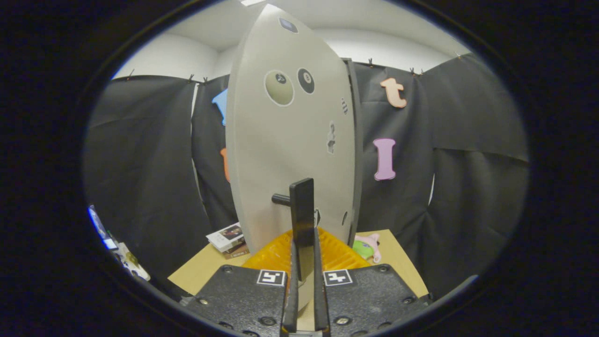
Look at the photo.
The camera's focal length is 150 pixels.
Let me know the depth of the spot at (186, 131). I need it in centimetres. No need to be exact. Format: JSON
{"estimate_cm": 82}
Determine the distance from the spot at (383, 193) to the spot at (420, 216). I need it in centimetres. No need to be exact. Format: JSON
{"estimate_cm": 46}
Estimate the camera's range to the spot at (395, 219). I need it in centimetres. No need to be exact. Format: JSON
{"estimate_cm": 95}
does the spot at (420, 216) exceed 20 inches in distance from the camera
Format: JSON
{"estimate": true}
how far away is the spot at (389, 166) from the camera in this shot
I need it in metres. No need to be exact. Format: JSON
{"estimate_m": 0.88}
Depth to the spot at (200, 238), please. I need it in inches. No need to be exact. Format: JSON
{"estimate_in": 35}
